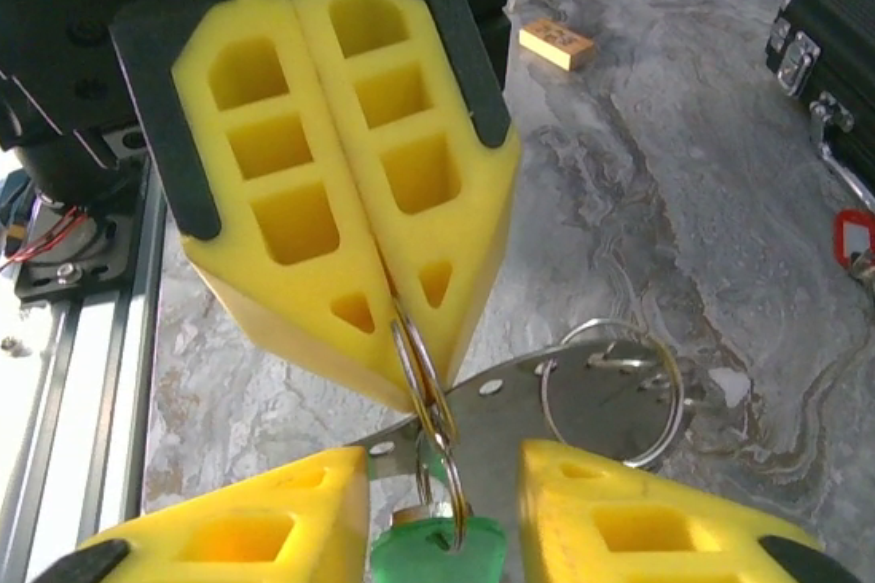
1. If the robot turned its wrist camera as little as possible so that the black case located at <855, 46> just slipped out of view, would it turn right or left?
left
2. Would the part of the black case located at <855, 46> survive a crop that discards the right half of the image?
no
